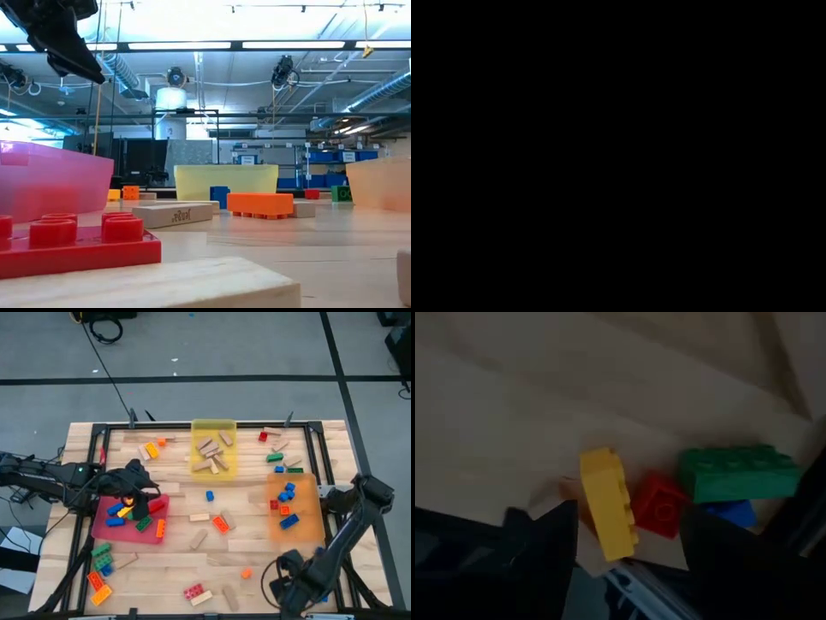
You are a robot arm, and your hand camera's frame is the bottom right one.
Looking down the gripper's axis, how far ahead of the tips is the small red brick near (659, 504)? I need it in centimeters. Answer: 6.2 centimeters
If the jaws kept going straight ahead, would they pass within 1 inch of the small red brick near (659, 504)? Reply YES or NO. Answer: NO
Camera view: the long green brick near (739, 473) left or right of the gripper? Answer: right
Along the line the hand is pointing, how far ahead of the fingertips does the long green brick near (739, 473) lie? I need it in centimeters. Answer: 5.4 centimeters
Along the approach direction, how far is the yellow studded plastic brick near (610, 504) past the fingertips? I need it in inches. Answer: 1.8 inches
